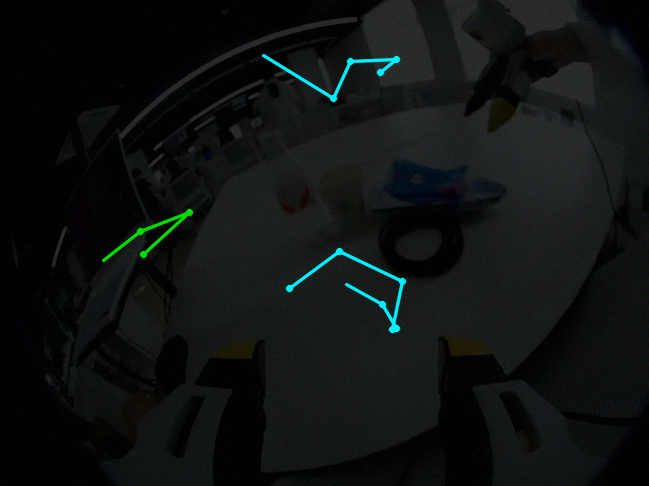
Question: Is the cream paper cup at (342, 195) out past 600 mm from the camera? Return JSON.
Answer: {"estimate": false}

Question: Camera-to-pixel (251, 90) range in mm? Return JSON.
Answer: {"estimate_mm": 3905}

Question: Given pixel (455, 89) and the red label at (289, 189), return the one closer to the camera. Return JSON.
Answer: {"estimate": "red label at (289, 189)"}

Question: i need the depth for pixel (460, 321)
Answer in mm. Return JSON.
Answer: {"estimate_mm": 181}

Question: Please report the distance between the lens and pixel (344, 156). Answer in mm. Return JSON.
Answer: {"estimate_mm": 638}

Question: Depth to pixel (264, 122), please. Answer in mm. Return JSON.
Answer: {"estimate_mm": 2272}

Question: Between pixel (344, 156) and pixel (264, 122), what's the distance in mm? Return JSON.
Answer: {"estimate_mm": 2362}

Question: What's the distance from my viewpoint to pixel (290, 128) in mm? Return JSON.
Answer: {"estimate_mm": 1267}

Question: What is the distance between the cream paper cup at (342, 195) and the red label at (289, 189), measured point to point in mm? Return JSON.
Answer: {"estimate_mm": 74}

